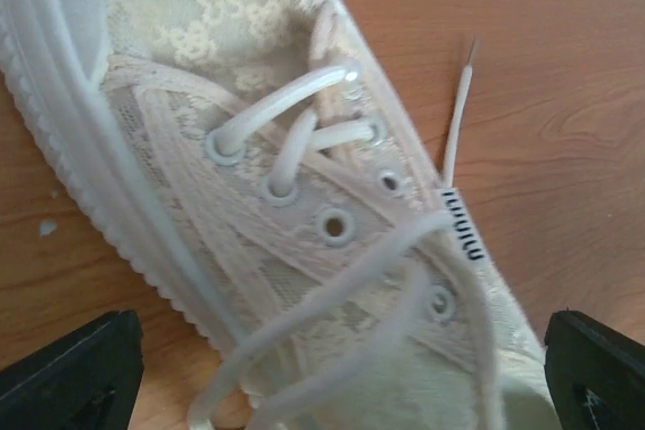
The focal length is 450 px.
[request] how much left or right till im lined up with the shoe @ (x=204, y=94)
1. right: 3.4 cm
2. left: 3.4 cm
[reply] 2.
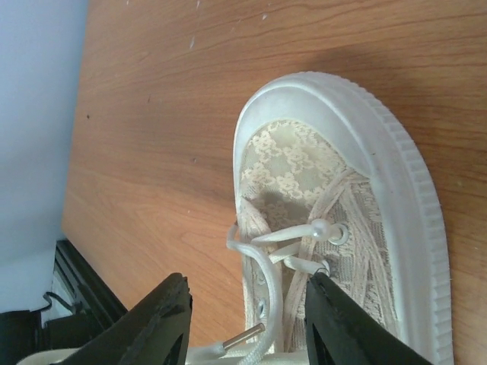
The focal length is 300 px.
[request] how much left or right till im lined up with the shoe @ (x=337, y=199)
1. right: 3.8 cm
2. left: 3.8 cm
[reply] 1.
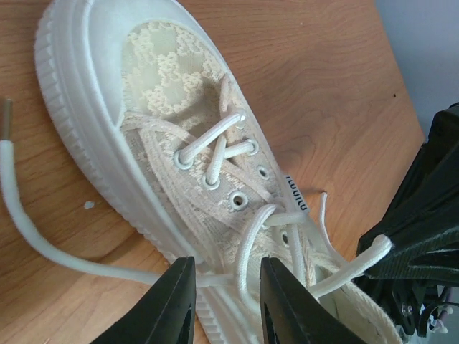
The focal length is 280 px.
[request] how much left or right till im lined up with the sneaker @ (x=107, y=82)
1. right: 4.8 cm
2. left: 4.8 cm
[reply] 2.
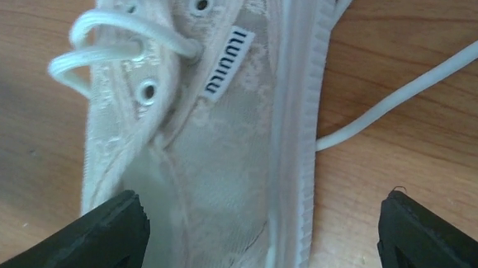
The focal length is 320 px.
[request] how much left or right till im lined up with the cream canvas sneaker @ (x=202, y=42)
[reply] Left: 1.9 cm
